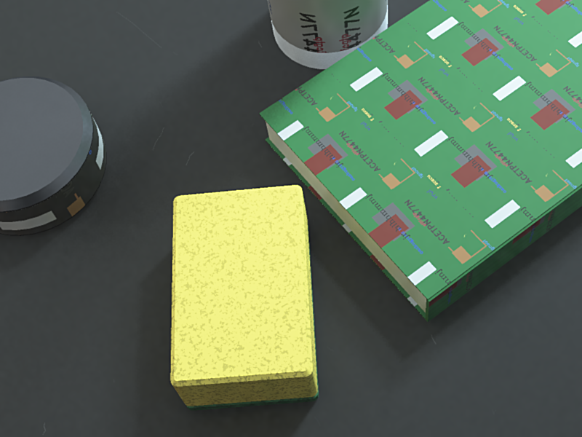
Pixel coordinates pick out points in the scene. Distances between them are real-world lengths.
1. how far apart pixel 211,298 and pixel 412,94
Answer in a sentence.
My estimate is 0.155 m.
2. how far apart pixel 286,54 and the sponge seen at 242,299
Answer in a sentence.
My estimate is 0.175 m.
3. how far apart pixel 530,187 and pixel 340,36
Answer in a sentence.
My estimate is 0.135 m.
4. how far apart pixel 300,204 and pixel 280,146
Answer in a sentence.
My estimate is 0.064 m.
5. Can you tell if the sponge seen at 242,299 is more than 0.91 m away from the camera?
no
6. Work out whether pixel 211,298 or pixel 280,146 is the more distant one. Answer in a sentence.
It would be pixel 280,146.
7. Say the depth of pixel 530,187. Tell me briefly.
0.462 m, roughly.
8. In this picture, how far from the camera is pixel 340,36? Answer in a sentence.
Pixel 340,36 sits about 0.516 m away.
